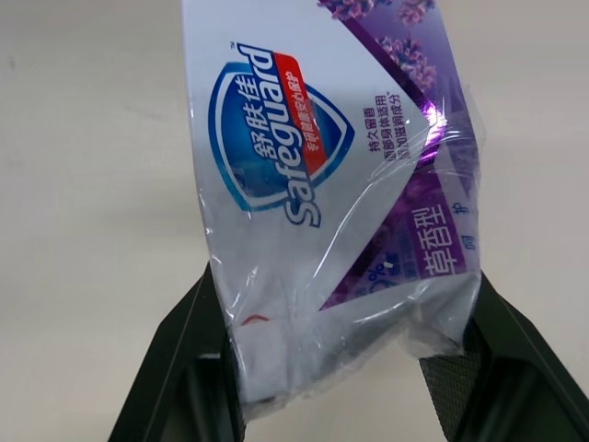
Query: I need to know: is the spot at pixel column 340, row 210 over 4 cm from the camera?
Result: Yes.
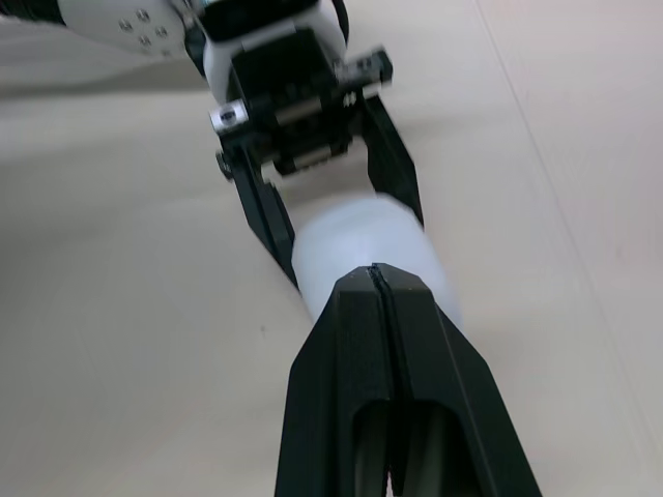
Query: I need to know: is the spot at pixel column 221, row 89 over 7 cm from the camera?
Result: Yes.
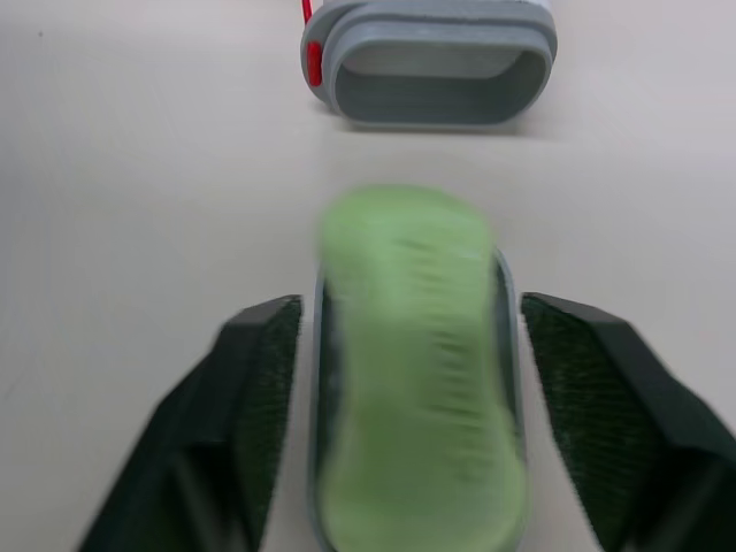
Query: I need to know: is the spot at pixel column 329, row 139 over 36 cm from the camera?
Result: No.
